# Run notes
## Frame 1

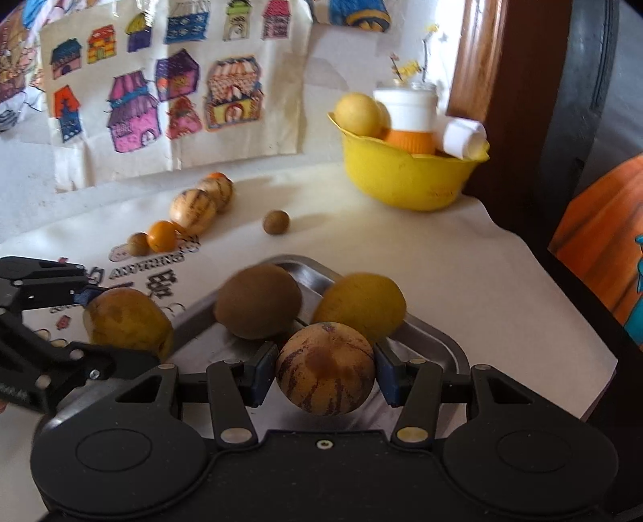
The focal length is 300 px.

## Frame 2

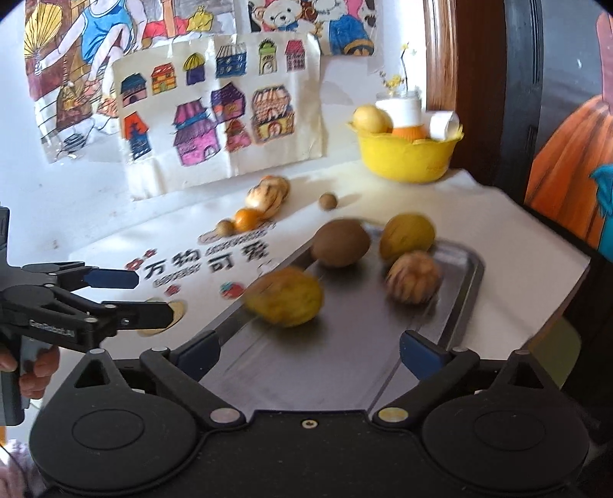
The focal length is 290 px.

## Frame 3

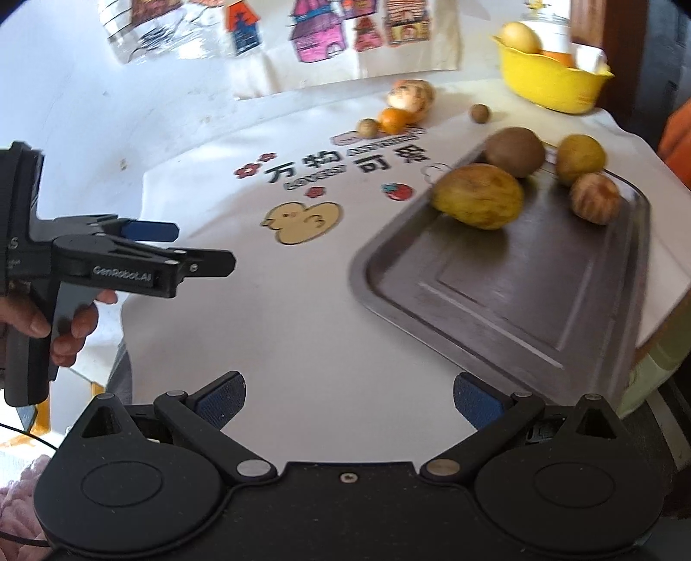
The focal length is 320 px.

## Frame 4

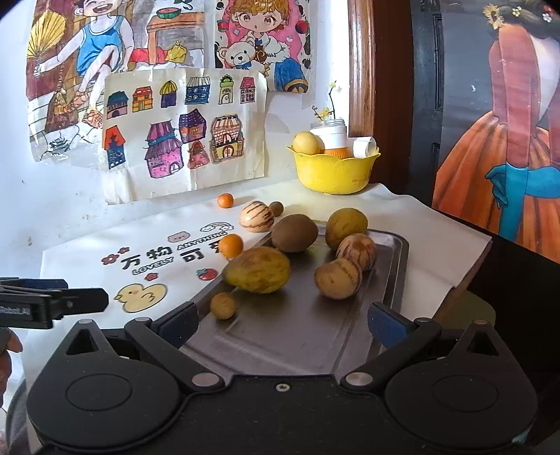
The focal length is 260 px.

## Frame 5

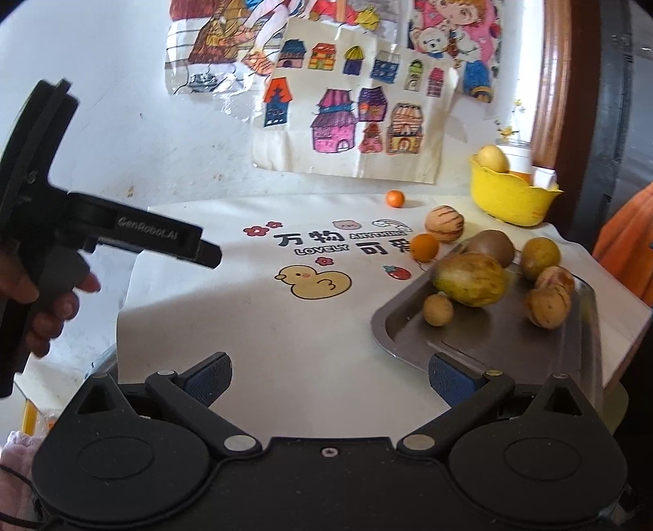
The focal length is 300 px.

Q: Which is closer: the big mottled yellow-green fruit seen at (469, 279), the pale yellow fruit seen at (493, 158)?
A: The big mottled yellow-green fruit
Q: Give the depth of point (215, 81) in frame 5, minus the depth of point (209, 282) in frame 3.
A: 0.101 m
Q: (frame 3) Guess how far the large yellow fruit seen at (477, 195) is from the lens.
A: Roughly 0.214 m
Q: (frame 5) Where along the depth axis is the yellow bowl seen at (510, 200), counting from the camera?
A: Roughly 0.470 m
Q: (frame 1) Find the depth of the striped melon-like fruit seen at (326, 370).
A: Roughly 0.119 m
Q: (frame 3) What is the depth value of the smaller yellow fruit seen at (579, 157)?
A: Roughly 0.234 m
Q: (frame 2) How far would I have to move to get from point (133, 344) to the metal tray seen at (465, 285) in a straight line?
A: Roughly 0.354 m
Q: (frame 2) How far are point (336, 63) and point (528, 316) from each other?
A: Roughly 0.519 m
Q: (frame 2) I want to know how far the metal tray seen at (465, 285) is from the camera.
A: Roughly 0.264 m
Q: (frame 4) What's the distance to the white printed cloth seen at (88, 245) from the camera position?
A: Roughly 0.384 m
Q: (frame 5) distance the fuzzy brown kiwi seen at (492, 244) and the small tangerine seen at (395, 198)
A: Roughly 0.211 m
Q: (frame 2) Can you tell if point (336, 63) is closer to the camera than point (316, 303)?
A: No
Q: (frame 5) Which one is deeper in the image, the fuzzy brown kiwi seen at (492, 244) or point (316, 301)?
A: The fuzzy brown kiwi seen at (492, 244)
